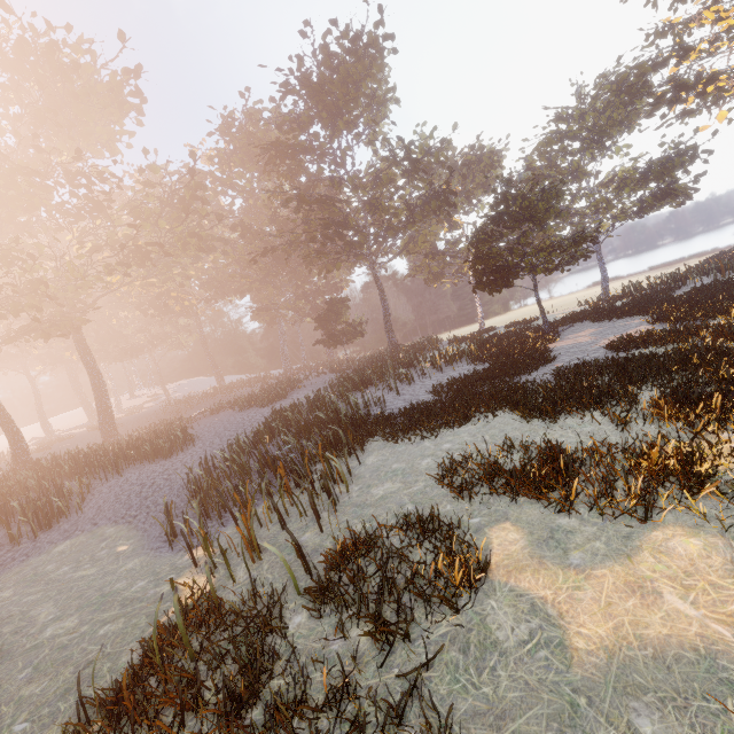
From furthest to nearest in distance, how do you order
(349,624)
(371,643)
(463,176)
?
1. (463,176)
2. (349,624)
3. (371,643)

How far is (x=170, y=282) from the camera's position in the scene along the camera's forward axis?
4269cm

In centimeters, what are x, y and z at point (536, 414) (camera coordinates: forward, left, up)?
(1021, -471, -132)

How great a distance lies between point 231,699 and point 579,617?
4.08 m

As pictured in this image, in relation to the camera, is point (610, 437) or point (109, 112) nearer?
point (610, 437)

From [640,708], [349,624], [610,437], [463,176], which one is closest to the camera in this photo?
[640,708]

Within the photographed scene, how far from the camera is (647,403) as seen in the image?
8453mm

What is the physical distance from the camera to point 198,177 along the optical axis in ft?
153

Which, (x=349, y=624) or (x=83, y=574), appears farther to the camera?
(x=83, y=574)

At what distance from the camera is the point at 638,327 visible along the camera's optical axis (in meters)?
16.6

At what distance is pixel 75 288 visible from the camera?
26.9m

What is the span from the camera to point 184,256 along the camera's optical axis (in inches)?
1471

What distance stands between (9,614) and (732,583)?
1384cm

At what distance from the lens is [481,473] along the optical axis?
7.91m

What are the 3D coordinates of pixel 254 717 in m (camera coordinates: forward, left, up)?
(4.09, 1.26, -3.90)

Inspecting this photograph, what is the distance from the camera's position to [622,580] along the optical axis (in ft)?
14.1

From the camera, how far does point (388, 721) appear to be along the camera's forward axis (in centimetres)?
360

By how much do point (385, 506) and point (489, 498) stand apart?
2.16 meters

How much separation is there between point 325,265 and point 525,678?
37445 millimetres

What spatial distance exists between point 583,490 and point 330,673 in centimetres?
445

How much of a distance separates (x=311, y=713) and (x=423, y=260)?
4130cm

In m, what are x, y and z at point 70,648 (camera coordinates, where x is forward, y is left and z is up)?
(6.41, 5.18, -4.92)
